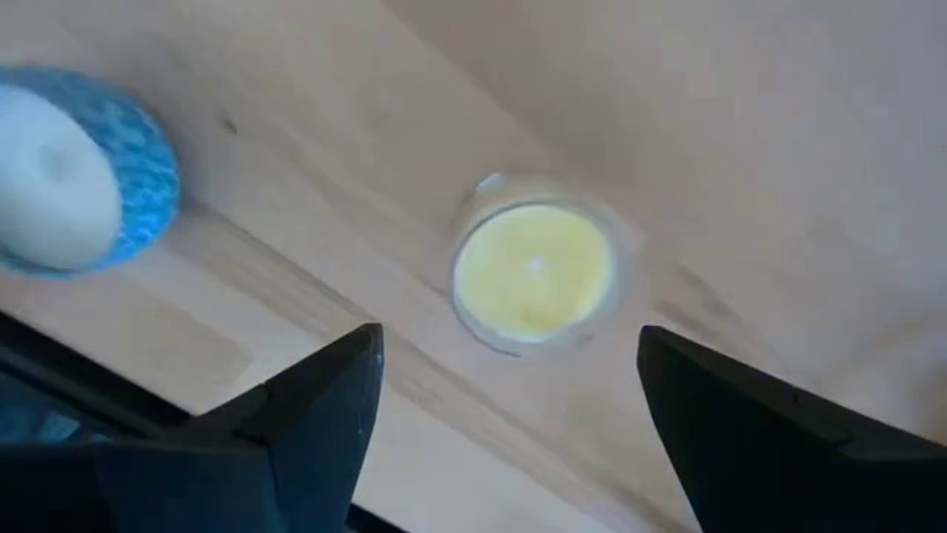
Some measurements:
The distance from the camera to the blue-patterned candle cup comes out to 13.5 centimeters.
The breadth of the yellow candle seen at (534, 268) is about 4.3 centimeters.
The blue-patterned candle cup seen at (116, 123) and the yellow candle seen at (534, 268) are 12.7 centimeters apart.
